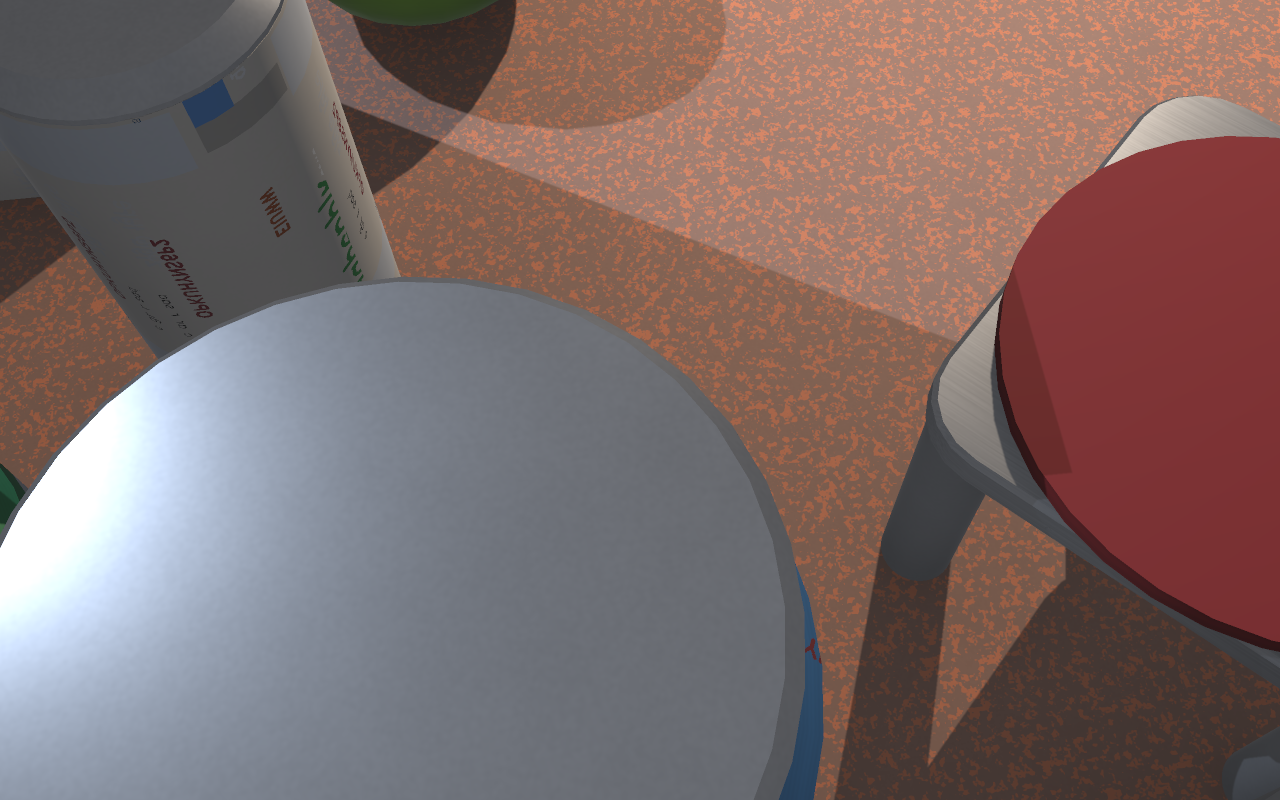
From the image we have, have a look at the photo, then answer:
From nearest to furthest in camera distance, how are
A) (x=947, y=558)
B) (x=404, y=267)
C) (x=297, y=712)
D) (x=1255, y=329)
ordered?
(x=297, y=712) < (x=1255, y=329) < (x=947, y=558) < (x=404, y=267)

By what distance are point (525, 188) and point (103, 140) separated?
6.29 inches

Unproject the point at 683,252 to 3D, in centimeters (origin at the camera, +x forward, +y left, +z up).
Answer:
(32.2, -1.1, 3.8)

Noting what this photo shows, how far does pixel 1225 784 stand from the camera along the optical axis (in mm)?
255

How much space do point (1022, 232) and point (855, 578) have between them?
0.11 metres

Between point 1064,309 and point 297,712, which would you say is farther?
point 1064,309

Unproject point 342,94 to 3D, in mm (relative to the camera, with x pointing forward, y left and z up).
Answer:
(351, 83, 85)

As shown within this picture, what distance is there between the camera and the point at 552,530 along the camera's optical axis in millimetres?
122

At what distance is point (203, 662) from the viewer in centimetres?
11.6

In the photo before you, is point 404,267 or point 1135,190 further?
point 404,267

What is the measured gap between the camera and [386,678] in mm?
115

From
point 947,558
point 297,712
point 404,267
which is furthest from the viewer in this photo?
point 404,267

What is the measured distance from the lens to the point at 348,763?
0.11 meters

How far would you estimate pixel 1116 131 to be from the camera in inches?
13.28

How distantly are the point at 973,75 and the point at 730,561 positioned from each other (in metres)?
0.27

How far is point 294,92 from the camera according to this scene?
0.20m

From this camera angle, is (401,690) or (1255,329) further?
(1255,329)

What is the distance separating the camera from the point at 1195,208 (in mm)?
237

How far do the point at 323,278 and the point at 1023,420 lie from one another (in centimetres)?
12.8

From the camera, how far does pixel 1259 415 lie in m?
0.22

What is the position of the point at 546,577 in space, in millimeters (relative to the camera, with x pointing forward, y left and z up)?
(119, 9, -17)

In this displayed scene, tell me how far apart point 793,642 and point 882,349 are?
0.20m

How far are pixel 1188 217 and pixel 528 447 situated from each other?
0.16m
